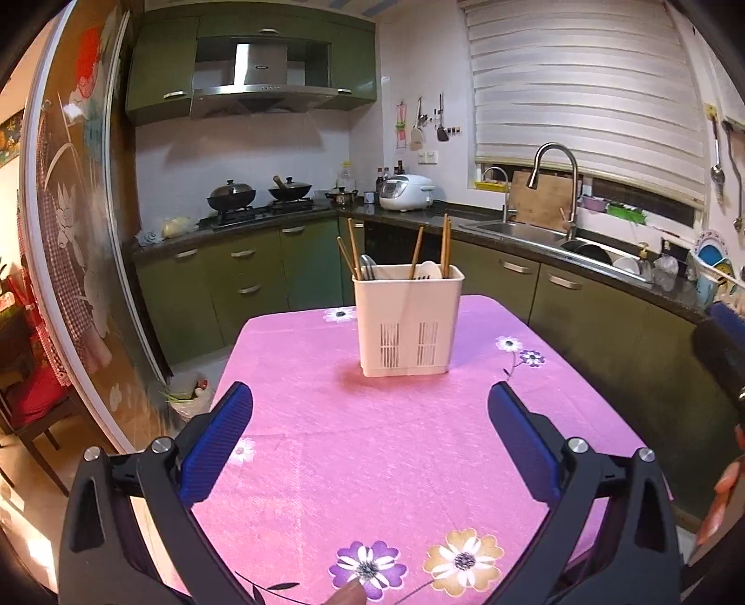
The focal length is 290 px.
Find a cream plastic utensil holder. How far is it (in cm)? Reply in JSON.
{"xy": [407, 318], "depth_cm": 37.9}
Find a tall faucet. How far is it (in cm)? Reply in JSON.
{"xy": [549, 145], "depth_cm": 89.3}
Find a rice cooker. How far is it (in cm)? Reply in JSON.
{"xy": [404, 192], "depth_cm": 148.2}
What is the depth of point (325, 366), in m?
0.46
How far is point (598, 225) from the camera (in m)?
1.00
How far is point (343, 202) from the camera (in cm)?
197.8
